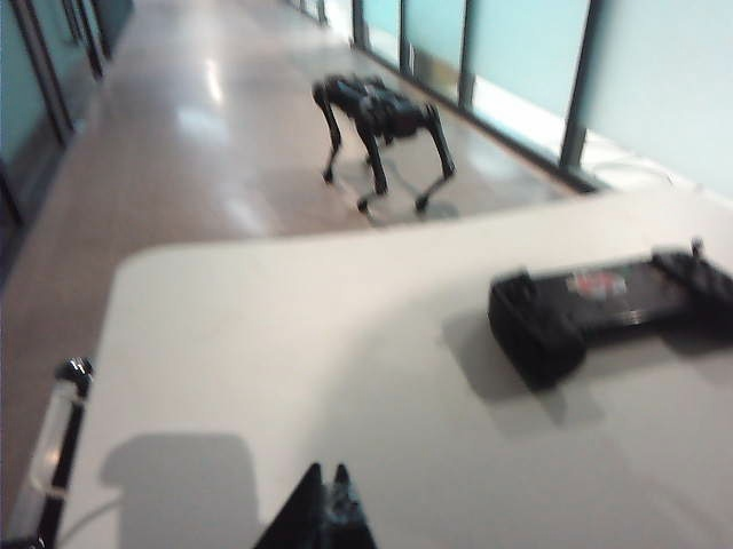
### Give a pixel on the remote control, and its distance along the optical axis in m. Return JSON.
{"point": [607, 302], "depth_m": 0.44}

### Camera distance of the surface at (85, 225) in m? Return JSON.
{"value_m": 2.07}

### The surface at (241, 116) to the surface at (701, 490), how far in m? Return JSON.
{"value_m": 3.25}

